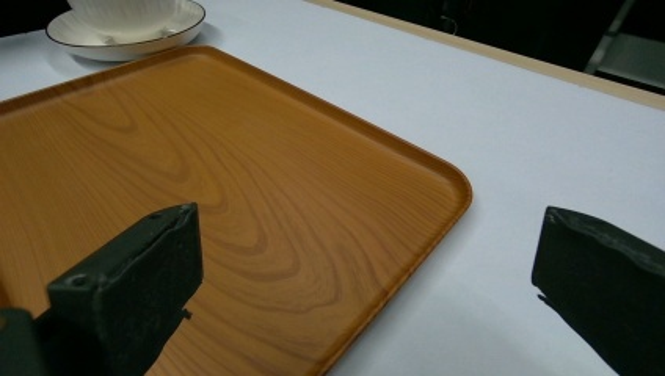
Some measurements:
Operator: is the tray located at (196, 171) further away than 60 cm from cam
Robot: No.
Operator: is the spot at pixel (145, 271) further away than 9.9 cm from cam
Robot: No.
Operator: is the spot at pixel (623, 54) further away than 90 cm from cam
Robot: Yes.
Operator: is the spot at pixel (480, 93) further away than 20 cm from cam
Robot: Yes.
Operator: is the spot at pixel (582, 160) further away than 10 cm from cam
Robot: Yes.
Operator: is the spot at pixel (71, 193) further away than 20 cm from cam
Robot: Yes.
